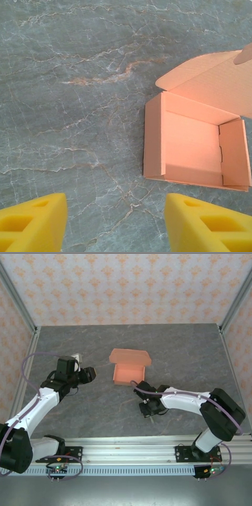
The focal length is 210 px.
Q: What is the distance between the camera and the lid at 220,78 (mm)?
A: Close to 214 millimeters.
Q: The lid at 220,78 is on the left or the right of the end effector?
A: Hmm, right.
Q: Which direction along the image's vertical axis must the gripper shift to point at the lid at 220,78?
A: Up, in the camera frame.
